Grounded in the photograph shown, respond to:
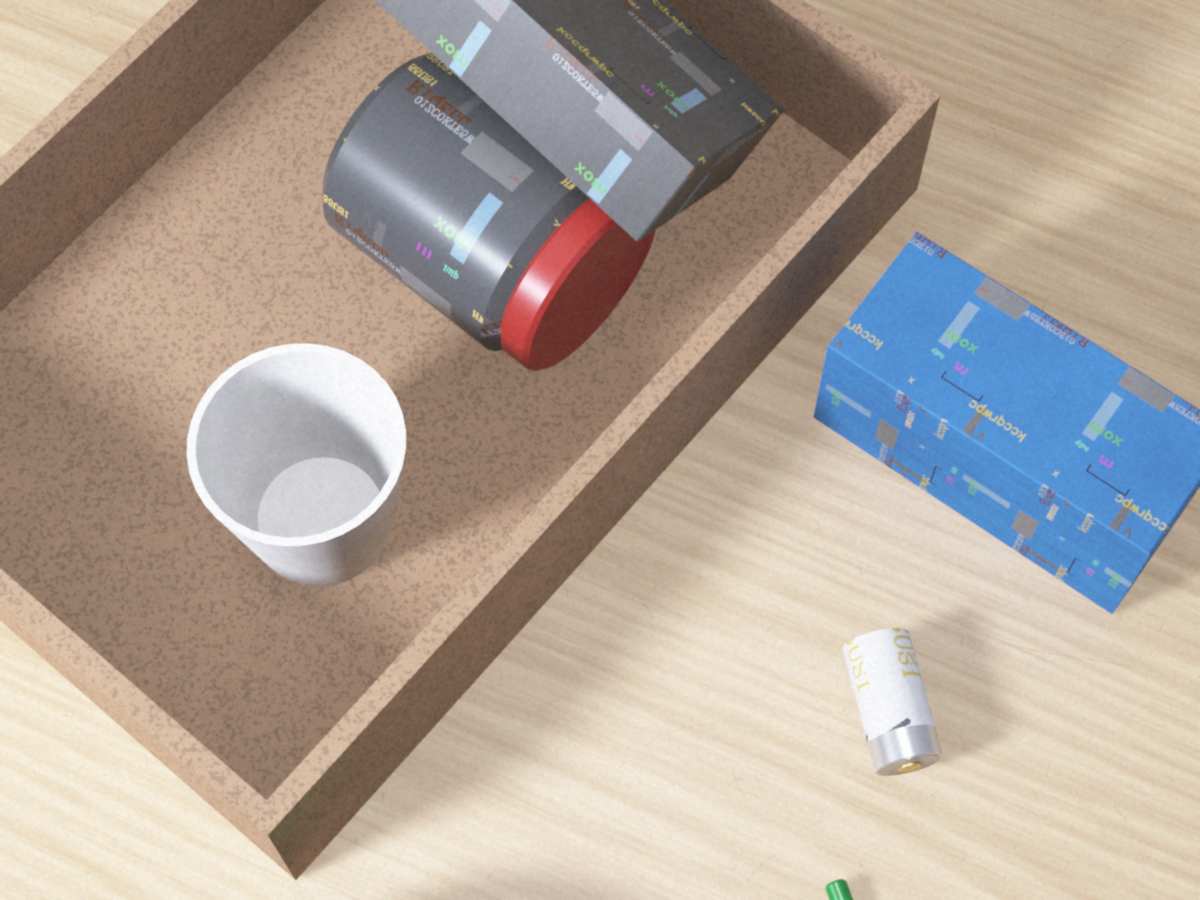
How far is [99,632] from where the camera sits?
35.21 inches

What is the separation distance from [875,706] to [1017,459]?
105 millimetres

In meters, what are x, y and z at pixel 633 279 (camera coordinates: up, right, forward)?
(0.069, 0.013, 0.933)

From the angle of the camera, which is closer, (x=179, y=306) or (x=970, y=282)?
(x=970, y=282)

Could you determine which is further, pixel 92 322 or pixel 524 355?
pixel 92 322

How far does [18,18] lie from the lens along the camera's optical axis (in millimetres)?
1004

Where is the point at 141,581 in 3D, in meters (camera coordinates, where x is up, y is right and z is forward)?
(-0.051, -0.179, 0.902)

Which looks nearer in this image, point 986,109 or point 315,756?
point 315,756

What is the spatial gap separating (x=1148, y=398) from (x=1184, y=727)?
12.8 cm

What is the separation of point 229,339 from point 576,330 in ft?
0.472

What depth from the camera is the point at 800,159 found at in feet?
3.186

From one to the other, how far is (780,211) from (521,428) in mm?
144

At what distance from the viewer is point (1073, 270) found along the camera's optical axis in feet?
3.129

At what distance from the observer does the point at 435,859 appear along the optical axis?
2.831 feet

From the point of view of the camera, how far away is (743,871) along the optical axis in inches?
33.87

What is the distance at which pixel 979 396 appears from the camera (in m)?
0.857

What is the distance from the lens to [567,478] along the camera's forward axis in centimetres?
84.0
